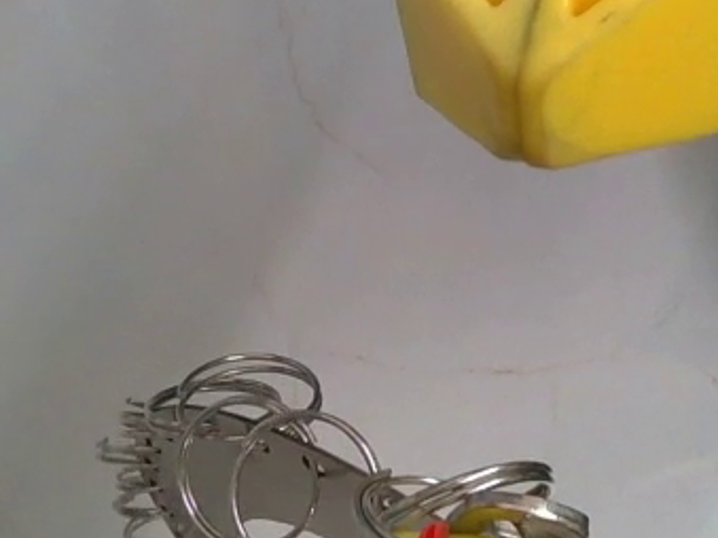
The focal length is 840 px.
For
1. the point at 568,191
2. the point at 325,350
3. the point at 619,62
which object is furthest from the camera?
the point at 568,191

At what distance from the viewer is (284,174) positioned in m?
0.510

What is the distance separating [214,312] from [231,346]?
0.95 inches

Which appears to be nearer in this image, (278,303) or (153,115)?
(278,303)

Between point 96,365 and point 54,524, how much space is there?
8.3 cm

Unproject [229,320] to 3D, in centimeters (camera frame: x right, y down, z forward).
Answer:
(-6.9, 2.8, 45.5)

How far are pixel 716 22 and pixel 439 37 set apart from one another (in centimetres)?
3.3

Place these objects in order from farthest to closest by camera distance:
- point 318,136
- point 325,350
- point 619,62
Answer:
point 318,136, point 325,350, point 619,62

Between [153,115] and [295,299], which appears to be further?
[153,115]

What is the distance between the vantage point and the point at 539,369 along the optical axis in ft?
1.395

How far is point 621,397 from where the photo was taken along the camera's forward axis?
41.3cm

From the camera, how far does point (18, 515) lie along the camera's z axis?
1.319 feet

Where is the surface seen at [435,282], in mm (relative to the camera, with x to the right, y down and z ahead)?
(42, 8, 459)

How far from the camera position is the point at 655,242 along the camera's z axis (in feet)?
1.525

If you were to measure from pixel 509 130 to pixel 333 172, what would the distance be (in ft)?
1.370

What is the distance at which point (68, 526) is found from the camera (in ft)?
1.304

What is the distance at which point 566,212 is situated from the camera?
481 mm

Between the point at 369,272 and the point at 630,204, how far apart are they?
15.9cm

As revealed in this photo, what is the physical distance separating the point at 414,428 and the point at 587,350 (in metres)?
0.101

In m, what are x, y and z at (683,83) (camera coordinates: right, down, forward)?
(0.038, -0.022, 0.096)

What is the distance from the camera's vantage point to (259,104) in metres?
0.545

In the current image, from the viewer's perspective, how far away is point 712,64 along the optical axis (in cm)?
9.6

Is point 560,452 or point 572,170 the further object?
point 572,170
